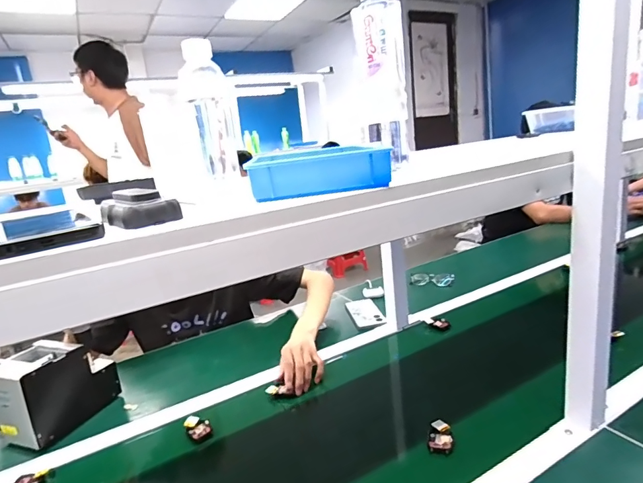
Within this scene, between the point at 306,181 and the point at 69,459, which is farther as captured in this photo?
the point at 69,459

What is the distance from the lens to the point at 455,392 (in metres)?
1.01

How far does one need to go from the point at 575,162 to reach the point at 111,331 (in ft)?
3.68

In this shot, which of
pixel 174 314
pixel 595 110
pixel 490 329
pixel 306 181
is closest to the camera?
pixel 306 181

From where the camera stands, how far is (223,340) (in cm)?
111.5

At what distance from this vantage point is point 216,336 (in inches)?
45.38

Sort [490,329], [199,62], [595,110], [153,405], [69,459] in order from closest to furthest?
[595,110], [199,62], [69,459], [153,405], [490,329]

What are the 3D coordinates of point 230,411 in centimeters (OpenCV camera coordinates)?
(-17.6, 32.8, 78.2)

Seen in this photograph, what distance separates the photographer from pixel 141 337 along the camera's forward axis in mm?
1141

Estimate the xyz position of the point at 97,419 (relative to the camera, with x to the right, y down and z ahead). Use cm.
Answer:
(-43.6, 34.5, 78.1)

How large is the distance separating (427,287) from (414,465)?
30.47 inches

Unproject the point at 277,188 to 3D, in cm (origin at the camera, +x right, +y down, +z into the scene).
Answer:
(-4.3, -5.2, 39.5)

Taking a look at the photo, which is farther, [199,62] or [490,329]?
[490,329]

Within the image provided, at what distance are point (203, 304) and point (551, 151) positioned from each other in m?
0.91

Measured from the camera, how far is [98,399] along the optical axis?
79.2cm

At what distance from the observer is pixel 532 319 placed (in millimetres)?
894

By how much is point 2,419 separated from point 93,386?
14.5 cm

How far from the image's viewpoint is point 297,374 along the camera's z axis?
80.9 centimetres

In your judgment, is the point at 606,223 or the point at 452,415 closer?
the point at 606,223

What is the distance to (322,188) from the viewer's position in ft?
1.32

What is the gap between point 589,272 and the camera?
0.58 m

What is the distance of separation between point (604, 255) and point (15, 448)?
1015mm

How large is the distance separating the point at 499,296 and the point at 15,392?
0.95 metres
